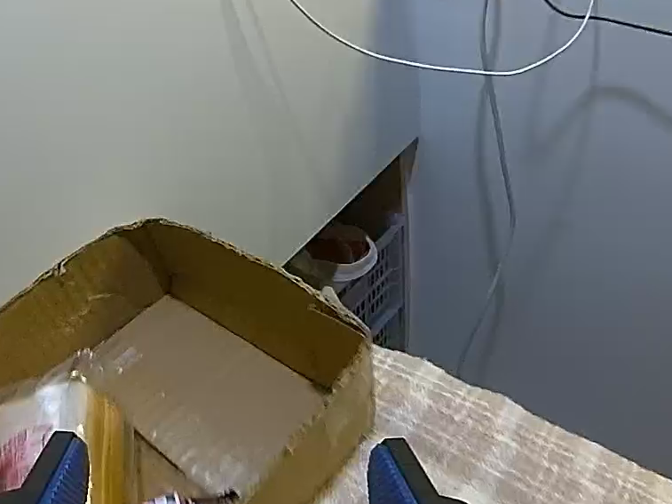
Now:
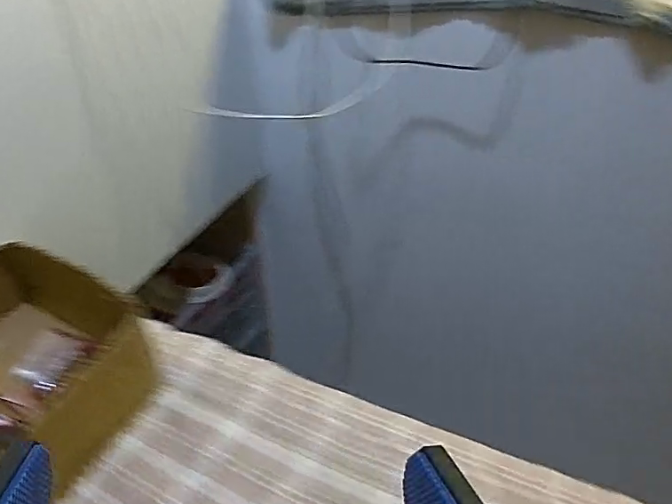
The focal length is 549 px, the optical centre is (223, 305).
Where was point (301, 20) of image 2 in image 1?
out of view
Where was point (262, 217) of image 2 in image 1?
[410, 184]
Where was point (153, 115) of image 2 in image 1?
[309, 61]
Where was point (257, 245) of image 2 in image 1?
[404, 216]
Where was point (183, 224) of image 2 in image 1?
[336, 192]
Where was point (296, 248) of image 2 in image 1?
[448, 222]
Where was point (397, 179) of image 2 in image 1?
[574, 152]
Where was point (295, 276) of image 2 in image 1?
[444, 253]
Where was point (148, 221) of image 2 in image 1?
[301, 188]
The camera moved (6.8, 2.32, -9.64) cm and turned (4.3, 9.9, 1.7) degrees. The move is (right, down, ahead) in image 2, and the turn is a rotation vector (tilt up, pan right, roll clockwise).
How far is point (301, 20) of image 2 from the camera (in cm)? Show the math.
Same point in image 1: out of view, so can't triangulate
Depth ≈ 59.2 cm
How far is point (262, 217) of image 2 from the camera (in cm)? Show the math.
Same point in image 1: (410, 184)
Lens distortion: too large to triangulate
Depth ≈ 84.7 cm
